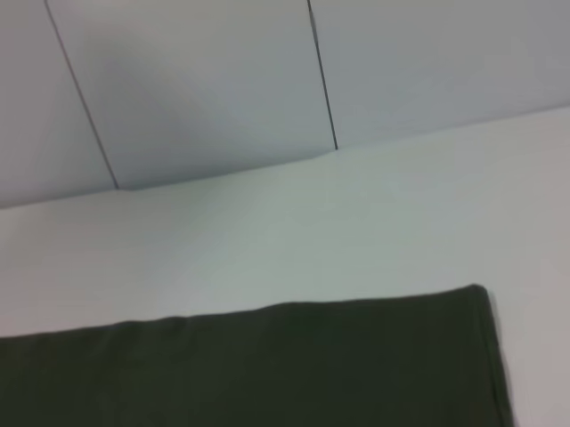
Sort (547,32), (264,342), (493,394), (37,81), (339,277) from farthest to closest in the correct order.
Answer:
(37,81) > (547,32) > (339,277) > (264,342) > (493,394)

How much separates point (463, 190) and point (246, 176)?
358 mm

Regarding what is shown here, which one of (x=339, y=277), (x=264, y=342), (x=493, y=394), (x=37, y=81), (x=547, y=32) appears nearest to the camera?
(x=493, y=394)

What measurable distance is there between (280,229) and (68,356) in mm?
270

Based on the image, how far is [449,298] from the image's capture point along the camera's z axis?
446 mm

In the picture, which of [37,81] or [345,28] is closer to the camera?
[345,28]

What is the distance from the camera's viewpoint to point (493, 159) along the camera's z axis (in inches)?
27.52

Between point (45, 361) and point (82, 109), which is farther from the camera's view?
point (82, 109)

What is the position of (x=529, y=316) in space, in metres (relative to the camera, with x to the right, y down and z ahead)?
(0.181, 0.076, 0.412)

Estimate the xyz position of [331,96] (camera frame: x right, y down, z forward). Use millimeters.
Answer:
(63, -181, 817)

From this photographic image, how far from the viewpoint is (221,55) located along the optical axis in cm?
81.3

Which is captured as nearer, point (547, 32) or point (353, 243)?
point (353, 243)

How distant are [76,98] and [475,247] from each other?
2.213ft

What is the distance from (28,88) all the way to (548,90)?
0.803 metres

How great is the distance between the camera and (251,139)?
862 millimetres

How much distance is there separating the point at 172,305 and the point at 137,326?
4.0 cm

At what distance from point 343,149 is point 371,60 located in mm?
142

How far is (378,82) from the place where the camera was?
31.46 inches

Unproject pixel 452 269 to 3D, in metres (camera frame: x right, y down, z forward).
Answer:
(0.149, 0.048, 0.494)

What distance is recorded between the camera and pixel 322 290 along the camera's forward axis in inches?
20.11

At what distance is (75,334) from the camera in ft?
1.778

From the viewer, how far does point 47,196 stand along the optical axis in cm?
97.6

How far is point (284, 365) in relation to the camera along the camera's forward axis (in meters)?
0.424
